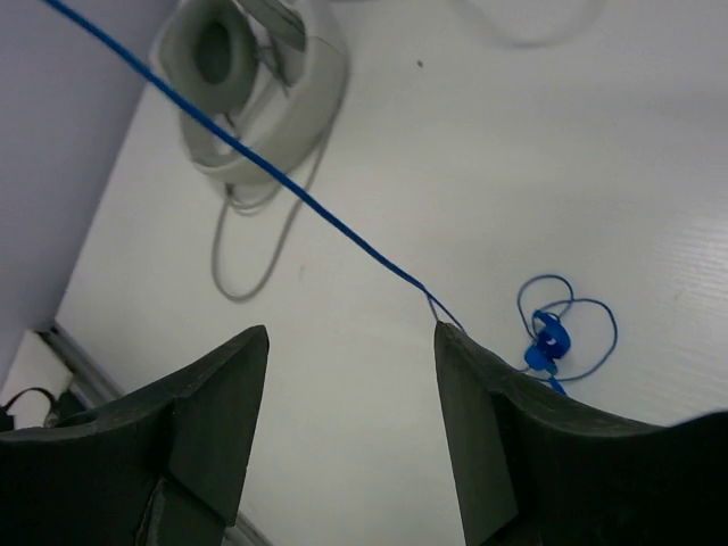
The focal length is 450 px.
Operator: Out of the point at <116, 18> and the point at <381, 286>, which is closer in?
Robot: The point at <381, 286>
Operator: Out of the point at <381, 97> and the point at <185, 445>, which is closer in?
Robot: The point at <185, 445>
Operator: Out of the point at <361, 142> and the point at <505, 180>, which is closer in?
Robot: The point at <505, 180>
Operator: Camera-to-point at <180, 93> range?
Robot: 41.9 cm
